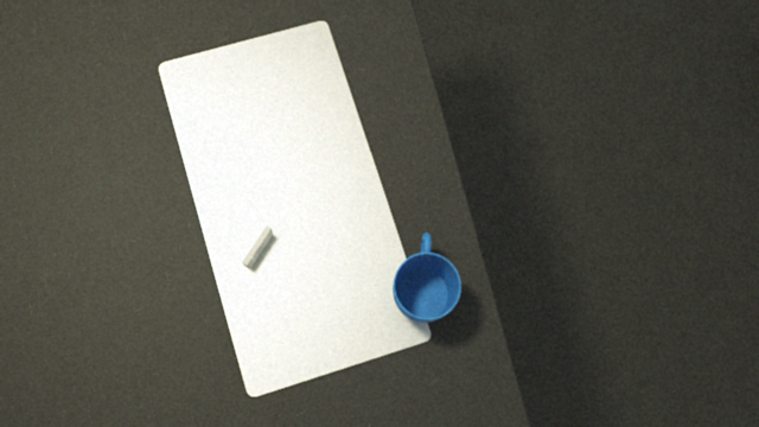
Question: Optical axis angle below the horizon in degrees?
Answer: 75

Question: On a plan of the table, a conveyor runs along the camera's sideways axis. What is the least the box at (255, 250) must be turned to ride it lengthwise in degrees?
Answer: 59

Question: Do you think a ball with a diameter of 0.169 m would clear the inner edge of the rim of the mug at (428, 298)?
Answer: No

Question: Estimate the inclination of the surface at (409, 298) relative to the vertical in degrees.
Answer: 90

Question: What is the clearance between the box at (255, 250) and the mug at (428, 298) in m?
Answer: 0.178

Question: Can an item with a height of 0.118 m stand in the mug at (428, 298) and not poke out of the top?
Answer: No

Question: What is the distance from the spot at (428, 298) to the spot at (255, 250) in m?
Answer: 0.239

